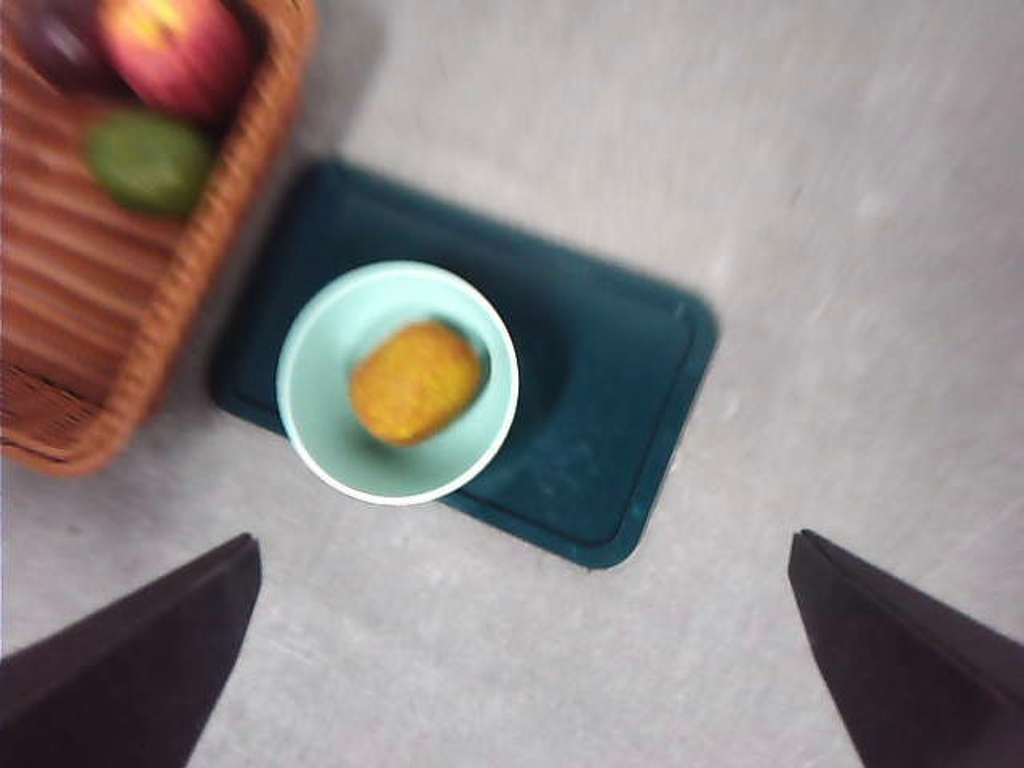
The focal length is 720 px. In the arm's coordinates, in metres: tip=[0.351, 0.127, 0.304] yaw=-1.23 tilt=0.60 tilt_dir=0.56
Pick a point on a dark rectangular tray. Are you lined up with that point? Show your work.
Dark rectangular tray: pixel (623, 384)
Spot straight below the gripper: (594, 544)
Gap right in the picture ≈ 0.016 m
Gap up in the picture ≈ 0.088 m
Picture right, in the arm's axes = (cos(yaw), sin(yaw)) = (cos(-1.23), sin(-1.23)) = (0.334, -0.942)
Picture up, in the arm's axes = (-sin(yaw), cos(yaw)) = (0.942, 0.334)
Move = gap right × picture right + gap up × picture up = 0.016 × (0.334, -0.942) + 0.088 × (0.942, 0.334) = (0.088, 0.014) m
Target = tip + move = (0.351, 0.127) + (0.088, 0.014) = (0.439, 0.141) m
Length of the move = √(0.088² + 0.014²) = 0.089 m
Lined up (within 0.02 m)? 0.089 ≥ 0.02, so no
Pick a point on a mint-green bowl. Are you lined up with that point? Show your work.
Mint-green bowl: pixel (316, 420)
Spot straight below the gripper: (594, 544)
Gap right in the picture ≈ -0.142 m
Gap up in the picture ≈ 0.060 m
Picture right, in the arm's axes = (cos(yaw), sin(yaw)) = (cos(-1.23), sin(-1.23)) = (0.334, -0.942)
Picture up, in the arm's axes = (-sin(yaw), cos(yaw)) = (0.942, 0.334)
Move = gap right × picture right + gap up × picture up = -0.142 × (0.334, -0.942) + 0.060 × (0.942, 0.334) = (0.009, 0.154) m
Target = tip + move = (0.351, 0.127) + (0.009, 0.154) = (0.360, 0.281) m
Length of the move = √(0.009² + 0.154²) = 0.154 m
Lined up (within 0.02 m)? 0.154 ≥ 0.02, so no
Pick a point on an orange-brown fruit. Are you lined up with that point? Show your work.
Orange-brown fruit: pixel (416, 380)
Spot straight below the gripper: (594, 544)
Gap right in the picture ≈ -0.089 m
Gap up in the picture ≈ 0.080 m
Picture right, in the arm's axes = (cos(yaw), sin(yaw)) = (cos(-1.23), sin(-1.23)) = (0.334, -0.942)
Picture up, in the arm's axes = (-sin(yaw), cos(yaw)) = (0.942, 0.334)
Move = gap right × picture right + gap up × picture up = -0.089 × (0.334, -0.942) + 0.080 × (0.942, 0.334) = (0.046, 0.111) m
Target = tip + move = (0.351, 0.127) + (0.046, 0.111) = (0.397, 0.238) m
Length of the move = √(0.046² + 0.111²) = 0.120 m
Lined up (within 0.02 m)? 0.120 ≥ 0.02, so no
